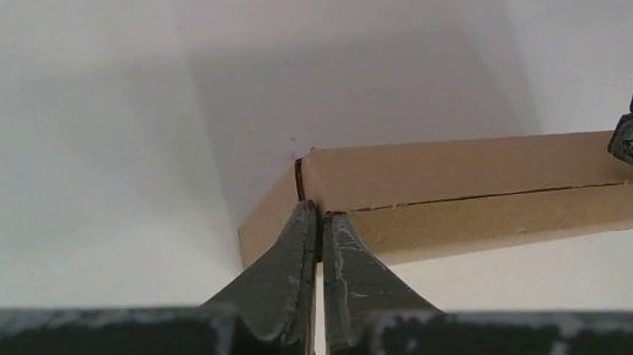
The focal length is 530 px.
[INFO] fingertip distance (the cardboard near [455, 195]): 39 mm
